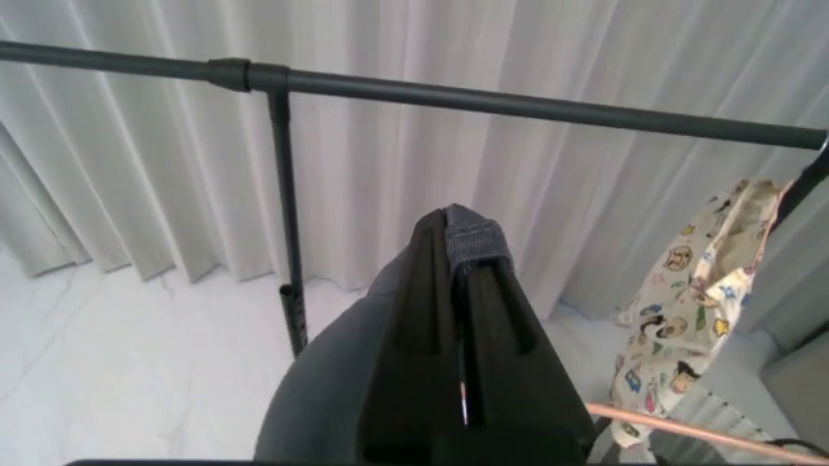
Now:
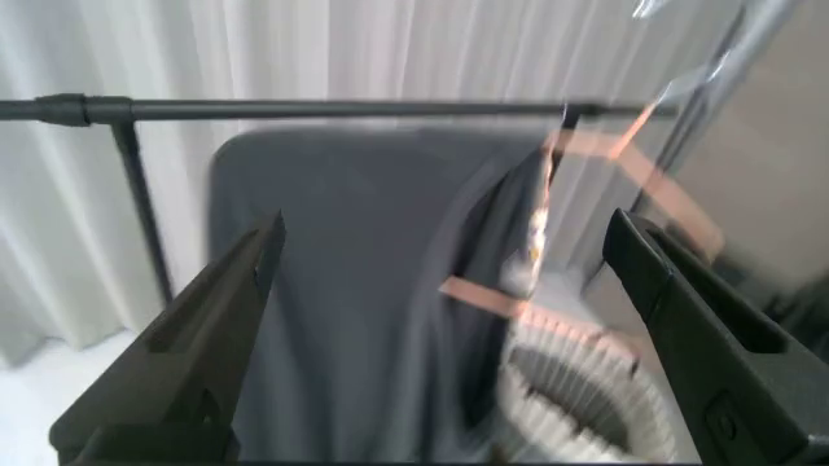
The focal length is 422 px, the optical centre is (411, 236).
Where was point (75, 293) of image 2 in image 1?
[241, 237]
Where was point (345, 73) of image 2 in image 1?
[520, 67]
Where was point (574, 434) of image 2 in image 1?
out of view
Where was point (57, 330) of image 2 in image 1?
[224, 265]
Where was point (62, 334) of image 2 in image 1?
[227, 269]
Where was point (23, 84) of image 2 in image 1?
[233, 51]
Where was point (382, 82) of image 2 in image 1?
[562, 78]
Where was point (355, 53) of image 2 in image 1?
[538, 43]
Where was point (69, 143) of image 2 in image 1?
[257, 106]
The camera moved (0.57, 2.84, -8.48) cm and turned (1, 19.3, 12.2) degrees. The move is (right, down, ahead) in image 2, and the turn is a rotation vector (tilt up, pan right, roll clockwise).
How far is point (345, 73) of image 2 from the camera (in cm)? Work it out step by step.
In image 1: (520, 67)
Lens distortion: small
With the camera's turn undone = (520, 67) rotated by (-1, -19.3, -12.2) degrees = (340, 74)
Disparity in x = 340 - 345 = -5 px, too small to triangulate
Depth ~ 110.1 cm
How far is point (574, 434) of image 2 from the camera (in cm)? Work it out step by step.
In image 1: out of view, so can't triangulate
Depth ~ 94.6 cm
